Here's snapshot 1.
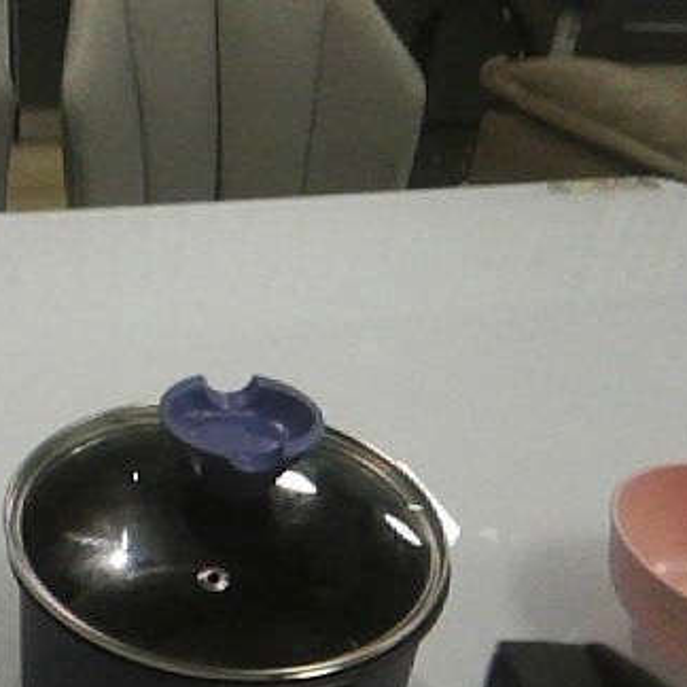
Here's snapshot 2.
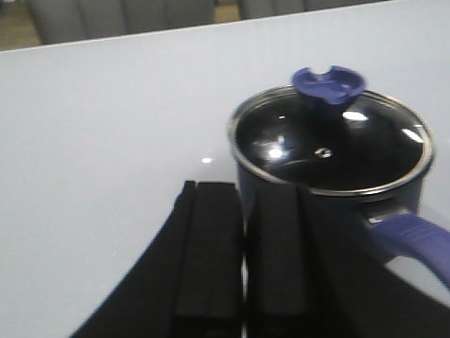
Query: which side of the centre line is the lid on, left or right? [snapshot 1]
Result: Left.
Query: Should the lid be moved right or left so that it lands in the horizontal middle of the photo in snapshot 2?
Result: Left.
